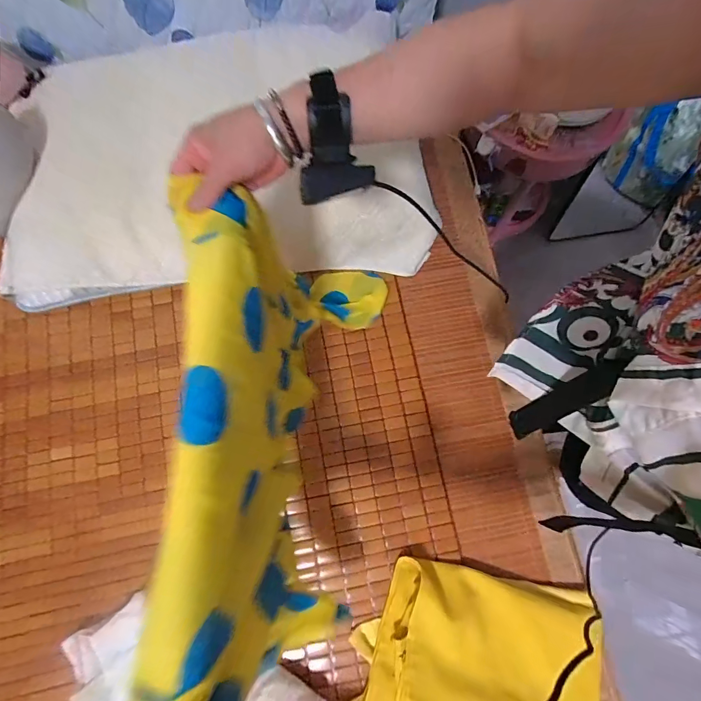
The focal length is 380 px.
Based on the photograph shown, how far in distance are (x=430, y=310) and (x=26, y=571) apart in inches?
28.90

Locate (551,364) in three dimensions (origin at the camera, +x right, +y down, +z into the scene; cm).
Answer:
(21.5, 1.5, 41.2)

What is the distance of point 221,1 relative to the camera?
605 millimetres

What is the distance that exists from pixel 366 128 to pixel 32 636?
0.787 metres

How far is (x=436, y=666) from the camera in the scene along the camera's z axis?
50.9 cm

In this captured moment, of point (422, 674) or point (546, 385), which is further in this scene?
point (422, 674)

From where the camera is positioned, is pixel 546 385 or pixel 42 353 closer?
pixel 546 385

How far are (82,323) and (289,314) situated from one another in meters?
0.404

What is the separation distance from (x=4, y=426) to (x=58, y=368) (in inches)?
4.56

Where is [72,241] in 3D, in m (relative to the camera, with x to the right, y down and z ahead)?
(-0.414, -0.163, 0.569)

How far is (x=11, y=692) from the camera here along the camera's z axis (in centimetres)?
53.2

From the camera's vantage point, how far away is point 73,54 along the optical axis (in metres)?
0.640

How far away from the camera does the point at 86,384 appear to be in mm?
629

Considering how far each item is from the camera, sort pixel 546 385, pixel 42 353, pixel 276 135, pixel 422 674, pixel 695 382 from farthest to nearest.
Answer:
pixel 42 353 → pixel 422 674 → pixel 546 385 → pixel 276 135 → pixel 695 382

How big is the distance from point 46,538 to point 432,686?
0.587 meters

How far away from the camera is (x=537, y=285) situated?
4.259 ft

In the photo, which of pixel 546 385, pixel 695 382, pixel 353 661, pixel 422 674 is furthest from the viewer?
pixel 353 661

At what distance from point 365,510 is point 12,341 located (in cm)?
64.3

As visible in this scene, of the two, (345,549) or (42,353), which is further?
(42,353)

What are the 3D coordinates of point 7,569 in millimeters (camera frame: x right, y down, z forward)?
(-505, 322, 569)

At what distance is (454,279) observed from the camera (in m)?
0.665

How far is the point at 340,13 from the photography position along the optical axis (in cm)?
65.7

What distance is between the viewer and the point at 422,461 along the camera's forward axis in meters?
0.605
